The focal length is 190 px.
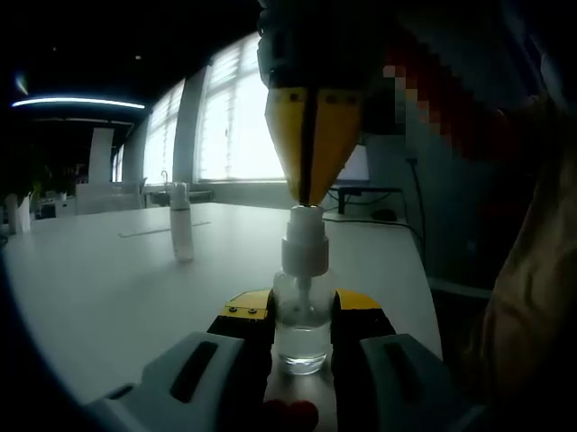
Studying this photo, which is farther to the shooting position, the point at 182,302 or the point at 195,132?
the point at 195,132

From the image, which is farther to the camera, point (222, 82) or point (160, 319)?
point (222, 82)

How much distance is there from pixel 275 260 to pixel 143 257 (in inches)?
9.09

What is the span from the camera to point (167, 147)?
2455 mm

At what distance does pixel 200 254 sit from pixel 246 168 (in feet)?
4.683

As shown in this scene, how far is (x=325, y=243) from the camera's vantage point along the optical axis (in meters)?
0.084

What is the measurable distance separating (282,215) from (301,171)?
0.673 meters

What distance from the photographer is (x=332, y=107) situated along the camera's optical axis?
0.074 metres

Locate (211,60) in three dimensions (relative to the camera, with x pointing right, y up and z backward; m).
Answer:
(-1.156, 2.087, -1.858)

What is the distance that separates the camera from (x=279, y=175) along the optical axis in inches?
58.00

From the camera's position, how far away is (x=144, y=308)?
0.403 feet

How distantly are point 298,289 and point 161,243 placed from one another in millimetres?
379

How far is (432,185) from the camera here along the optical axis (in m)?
0.857

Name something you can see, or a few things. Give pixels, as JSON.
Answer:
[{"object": "clear plastic cover", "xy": [181, 220]}, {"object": "white table", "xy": [108, 288]}]

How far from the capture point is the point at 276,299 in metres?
0.089

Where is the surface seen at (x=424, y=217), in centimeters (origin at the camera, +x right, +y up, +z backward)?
(74.3, -4.1, -90.8)

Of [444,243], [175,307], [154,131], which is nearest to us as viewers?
[175,307]

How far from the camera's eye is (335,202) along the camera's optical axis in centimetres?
114.8
